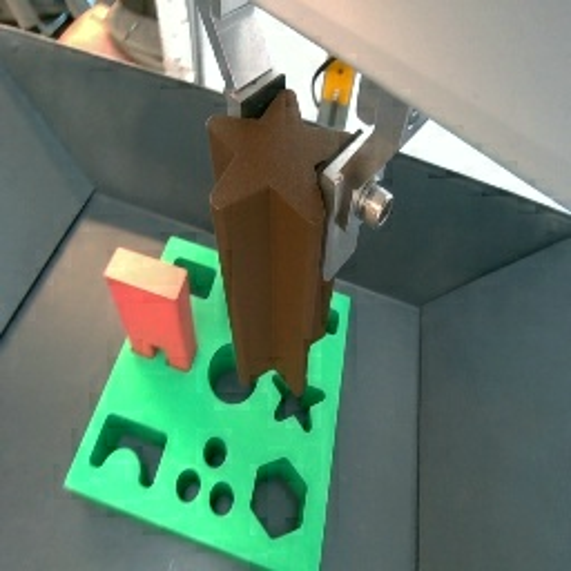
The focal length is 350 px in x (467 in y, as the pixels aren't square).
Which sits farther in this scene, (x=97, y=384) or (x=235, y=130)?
(x=97, y=384)

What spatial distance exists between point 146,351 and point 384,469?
0.276m

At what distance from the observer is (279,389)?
1.261 ft

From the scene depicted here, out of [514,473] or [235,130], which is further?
[514,473]

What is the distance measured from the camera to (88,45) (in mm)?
759

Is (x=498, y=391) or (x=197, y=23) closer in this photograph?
(x=498, y=391)

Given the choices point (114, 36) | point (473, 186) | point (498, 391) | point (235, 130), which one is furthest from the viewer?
point (114, 36)

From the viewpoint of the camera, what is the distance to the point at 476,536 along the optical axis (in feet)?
1.048

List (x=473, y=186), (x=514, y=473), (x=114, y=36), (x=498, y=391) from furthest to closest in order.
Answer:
1. (x=114, y=36)
2. (x=473, y=186)
3. (x=498, y=391)
4. (x=514, y=473)

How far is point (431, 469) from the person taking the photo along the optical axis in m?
0.376

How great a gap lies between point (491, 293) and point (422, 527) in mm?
219

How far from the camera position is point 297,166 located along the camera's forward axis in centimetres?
13.1

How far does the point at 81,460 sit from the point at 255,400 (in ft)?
0.538

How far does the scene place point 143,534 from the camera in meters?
0.336

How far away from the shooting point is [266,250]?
140 millimetres

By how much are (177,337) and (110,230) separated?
0.805 ft

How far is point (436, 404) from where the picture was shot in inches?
15.93

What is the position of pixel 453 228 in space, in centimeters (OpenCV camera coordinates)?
(21.2, -5.2, 41.9)

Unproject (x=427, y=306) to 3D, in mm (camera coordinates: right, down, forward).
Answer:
(204, 22, 478)

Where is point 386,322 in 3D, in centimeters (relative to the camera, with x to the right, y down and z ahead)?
(14.7, 3.8, 47.3)

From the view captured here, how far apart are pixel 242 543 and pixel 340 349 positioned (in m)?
0.177

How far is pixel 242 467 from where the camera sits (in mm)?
325

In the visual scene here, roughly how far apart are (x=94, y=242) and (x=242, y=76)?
1.351 ft
